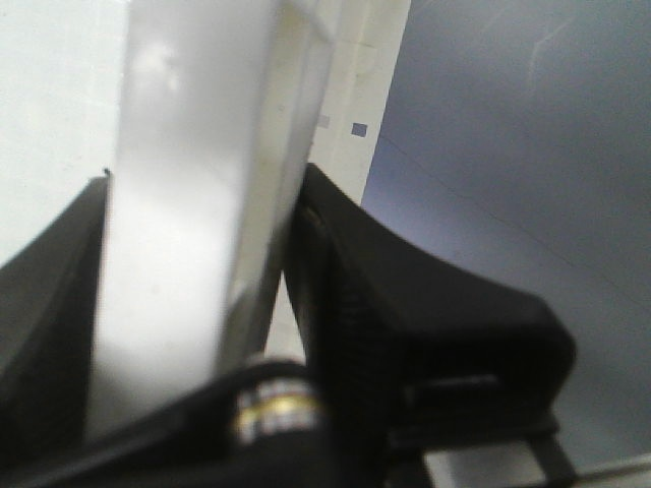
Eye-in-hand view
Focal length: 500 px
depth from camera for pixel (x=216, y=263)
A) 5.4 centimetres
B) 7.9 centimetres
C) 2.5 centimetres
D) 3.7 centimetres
B) 7.9 centimetres

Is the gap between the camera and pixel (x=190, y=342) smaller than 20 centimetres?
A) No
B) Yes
B) Yes

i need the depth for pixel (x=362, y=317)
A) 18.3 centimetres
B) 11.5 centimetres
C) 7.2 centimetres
C) 7.2 centimetres

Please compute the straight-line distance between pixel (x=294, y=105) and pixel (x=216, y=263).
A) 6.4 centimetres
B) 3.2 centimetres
B) 3.2 centimetres

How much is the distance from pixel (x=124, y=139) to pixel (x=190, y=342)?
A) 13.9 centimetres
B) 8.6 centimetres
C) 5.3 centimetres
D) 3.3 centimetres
D) 3.3 centimetres

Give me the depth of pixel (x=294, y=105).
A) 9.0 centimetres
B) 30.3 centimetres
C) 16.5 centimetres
A) 9.0 centimetres

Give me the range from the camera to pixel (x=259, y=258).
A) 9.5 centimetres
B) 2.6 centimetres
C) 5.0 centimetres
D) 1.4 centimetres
A) 9.5 centimetres

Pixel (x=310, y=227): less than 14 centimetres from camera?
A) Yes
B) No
A) Yes

